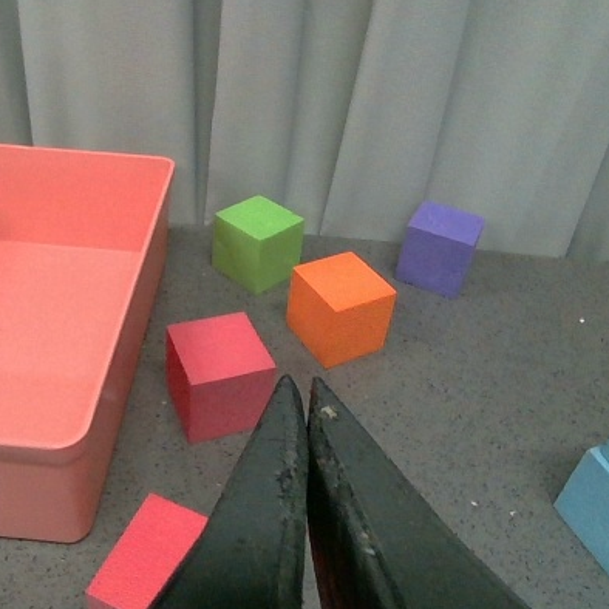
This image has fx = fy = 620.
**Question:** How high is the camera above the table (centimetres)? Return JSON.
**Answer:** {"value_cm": 33.8}

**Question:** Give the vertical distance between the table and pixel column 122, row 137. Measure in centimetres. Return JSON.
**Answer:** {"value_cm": 9.2}

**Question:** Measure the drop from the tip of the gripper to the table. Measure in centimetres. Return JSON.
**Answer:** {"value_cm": 26.5}

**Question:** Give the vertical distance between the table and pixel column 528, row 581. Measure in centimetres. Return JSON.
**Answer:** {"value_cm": 0.0}

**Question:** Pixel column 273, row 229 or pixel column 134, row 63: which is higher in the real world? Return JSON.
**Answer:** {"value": "pixel column 134, row 63"}

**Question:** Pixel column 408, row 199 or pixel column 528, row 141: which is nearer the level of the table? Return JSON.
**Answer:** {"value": "pixel column 408, row 199"}

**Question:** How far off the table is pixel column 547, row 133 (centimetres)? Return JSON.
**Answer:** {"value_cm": 13.7}

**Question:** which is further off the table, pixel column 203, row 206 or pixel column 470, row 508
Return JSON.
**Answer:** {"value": "pixel column 203, row 206"}

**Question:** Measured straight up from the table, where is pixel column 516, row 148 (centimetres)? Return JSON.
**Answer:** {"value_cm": 11.7}

